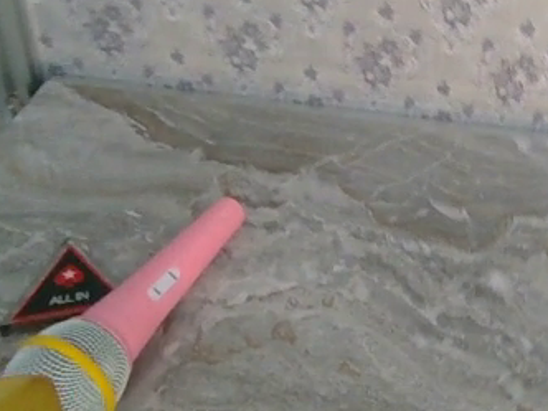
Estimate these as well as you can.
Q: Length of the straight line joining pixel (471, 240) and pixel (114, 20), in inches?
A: 13.7
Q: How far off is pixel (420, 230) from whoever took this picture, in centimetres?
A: 43.8
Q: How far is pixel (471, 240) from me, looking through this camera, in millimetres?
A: 430
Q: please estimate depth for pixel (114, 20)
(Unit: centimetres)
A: 56.3
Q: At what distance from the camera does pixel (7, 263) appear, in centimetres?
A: 41.7
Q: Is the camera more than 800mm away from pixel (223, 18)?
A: No
